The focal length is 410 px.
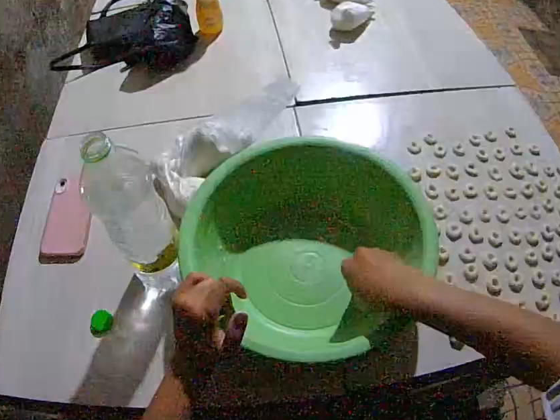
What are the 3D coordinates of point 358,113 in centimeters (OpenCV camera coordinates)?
(14.4, -17.0, 72.0)

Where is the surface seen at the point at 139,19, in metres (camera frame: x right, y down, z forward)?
(-0.303, -0.416, 0.797)

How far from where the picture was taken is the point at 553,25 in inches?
89.81

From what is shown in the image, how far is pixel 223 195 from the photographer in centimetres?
52.1

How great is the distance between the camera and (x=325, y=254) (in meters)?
0.583

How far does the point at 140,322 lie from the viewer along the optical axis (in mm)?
515

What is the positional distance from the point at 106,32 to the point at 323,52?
1.632 ft

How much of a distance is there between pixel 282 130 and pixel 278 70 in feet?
0.536

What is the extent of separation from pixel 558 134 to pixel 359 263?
216.0 cm

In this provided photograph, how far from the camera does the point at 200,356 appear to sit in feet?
1.283

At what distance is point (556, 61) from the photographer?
2.198 metres

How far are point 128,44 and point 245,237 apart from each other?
0.534 meters

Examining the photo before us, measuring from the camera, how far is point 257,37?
33.03 inches

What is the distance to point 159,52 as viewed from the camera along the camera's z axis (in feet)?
2.500

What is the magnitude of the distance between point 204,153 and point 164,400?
0.361 metres

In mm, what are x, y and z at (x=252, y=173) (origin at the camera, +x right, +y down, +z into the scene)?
(-35, -47, 522)

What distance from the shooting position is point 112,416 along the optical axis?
40.0 centimetres
